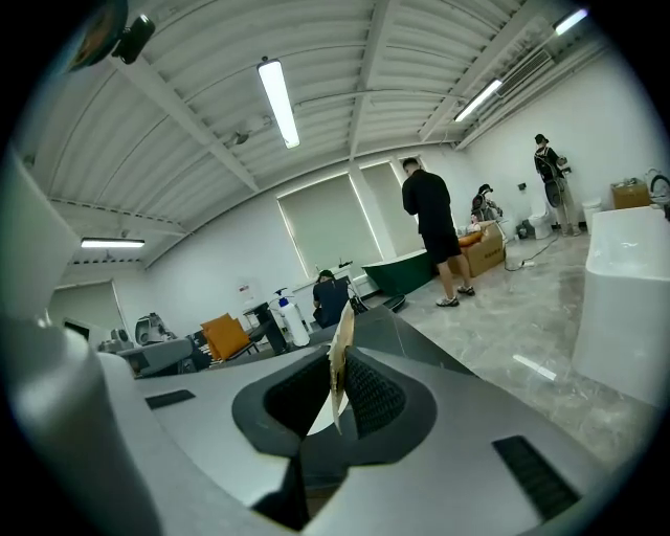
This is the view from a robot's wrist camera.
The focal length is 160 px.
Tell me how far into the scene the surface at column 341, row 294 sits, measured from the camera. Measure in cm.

That's 190.8 cm.

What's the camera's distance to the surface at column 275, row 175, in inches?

Roughly 105.2 in.

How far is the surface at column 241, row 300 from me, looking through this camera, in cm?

287.4 cm, roughly.

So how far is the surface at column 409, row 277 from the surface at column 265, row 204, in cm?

approx 305.8 cm

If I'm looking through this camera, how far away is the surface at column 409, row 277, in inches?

The camera is 97.2 in from the surface at column 409, row 277.

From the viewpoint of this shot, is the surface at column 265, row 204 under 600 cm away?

Yes.

